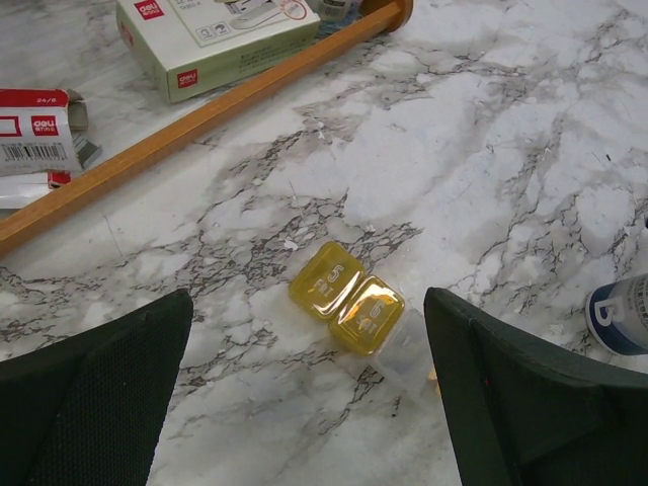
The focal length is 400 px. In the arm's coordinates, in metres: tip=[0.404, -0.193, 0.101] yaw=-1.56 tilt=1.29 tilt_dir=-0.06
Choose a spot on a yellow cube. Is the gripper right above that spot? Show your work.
Yellow cube: at (325, 282)
Where the gripper would land: (279, 338)
Offset right in the image: about 0.021 m
Offset up in the image: about 0.026 m
Image right, in the arm's axes = (cos(yaw), sin(yaw)) = (cos(-1.56), sin(-1.56)) = (0.011, -1.000)
Image up, in the arm's axes = (-sin(yaw), cos(yaw)) = (1.000, 0.011)
Move = offset right * image right + offset up * image up = 0.021 * (0.011, -1.000) + 0.026 * (1.000, 0.011) = (0.026, -0.021) m
Target = tip + move = (0.404, -0.193) + (0.026, -0.021) = (0.430, -0.214) m
Distance to move = sqrt(0.026^2 + (-0.021)^2) = 0.033 m
Lined up (within 0.02 m)? 0.033 >= 0.02, so no
